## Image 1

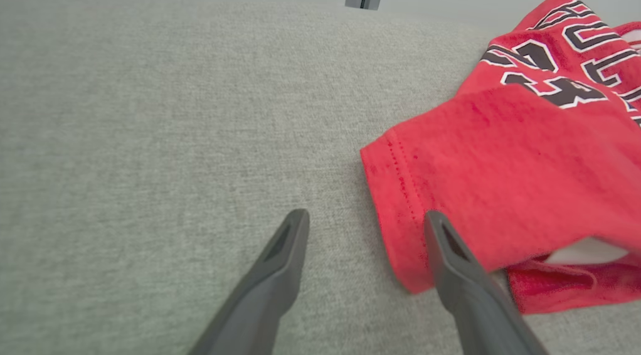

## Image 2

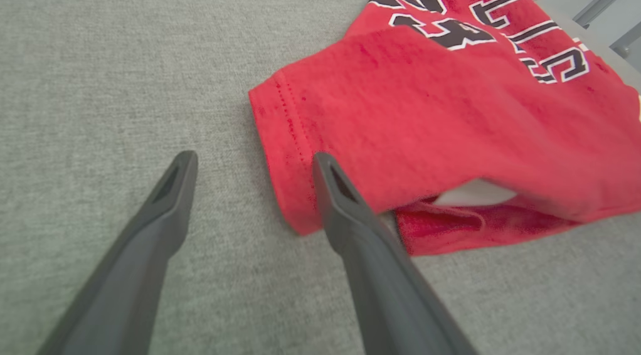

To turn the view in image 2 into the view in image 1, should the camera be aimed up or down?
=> up
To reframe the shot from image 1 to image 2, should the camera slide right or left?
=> right
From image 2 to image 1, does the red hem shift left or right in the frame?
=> right
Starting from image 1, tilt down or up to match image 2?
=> down
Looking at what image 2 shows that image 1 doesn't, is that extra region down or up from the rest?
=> down
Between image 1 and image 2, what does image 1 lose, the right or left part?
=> right
